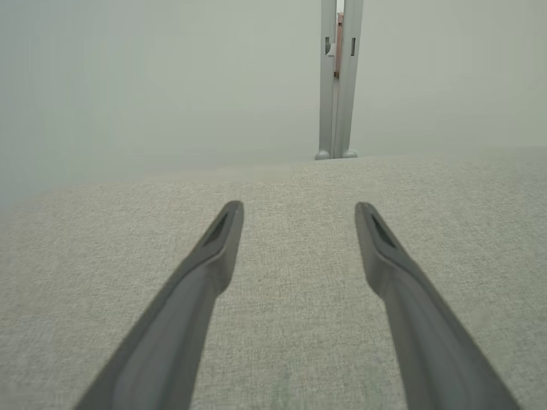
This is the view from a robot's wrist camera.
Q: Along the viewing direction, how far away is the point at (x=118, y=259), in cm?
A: Around 25.1 cm.
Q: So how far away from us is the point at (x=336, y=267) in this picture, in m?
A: Around 0.219 m.
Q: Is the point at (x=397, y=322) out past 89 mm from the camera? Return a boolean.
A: False
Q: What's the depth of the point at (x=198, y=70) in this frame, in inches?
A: Around 23.4 in.
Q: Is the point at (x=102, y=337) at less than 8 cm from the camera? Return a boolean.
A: False
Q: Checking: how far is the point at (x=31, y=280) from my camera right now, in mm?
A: Around 242 mm.
